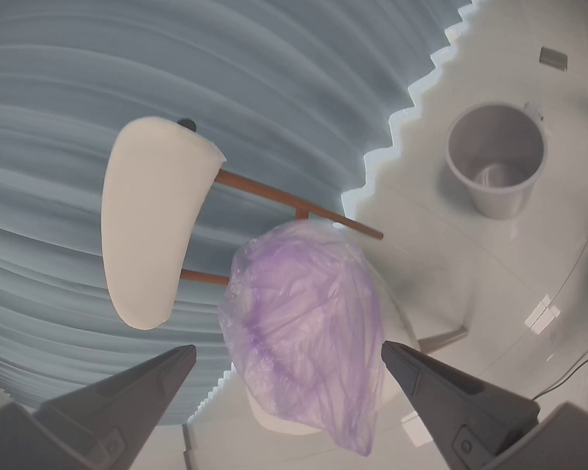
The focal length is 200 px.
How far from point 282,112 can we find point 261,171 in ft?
0.628

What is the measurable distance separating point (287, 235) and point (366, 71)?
0.661 meters

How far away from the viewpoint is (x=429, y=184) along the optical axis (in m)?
0.608

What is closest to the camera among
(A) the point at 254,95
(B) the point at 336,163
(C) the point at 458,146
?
(C) the point at 458,146

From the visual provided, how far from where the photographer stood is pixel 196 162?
24.2 cm

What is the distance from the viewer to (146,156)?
218mm

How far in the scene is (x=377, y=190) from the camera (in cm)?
77.7

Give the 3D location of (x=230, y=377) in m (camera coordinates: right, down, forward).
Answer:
(-0.469, 1.052, 1.231)

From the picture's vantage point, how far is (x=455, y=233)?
0.502 m

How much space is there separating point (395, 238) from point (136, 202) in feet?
2.372

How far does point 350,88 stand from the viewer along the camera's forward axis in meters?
0.592

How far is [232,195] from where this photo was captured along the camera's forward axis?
24.80 inches

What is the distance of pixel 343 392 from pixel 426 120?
934 mm

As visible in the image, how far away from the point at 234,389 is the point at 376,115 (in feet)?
5.893

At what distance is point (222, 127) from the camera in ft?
1.709

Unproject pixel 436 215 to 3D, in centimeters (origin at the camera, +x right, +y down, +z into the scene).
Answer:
(45.2, -6.8, 56.4)

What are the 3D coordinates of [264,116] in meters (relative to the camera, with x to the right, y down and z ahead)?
(-0.076, -0.322, 0.499)

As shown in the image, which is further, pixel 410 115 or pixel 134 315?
pixel 410 115

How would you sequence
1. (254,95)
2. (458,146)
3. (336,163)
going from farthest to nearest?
(336,163), (254,95), (458,146)

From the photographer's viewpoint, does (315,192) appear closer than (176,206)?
No

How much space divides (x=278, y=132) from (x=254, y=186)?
248 millimetres

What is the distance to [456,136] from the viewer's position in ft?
1.205

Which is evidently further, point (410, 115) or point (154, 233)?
point (410, 115)
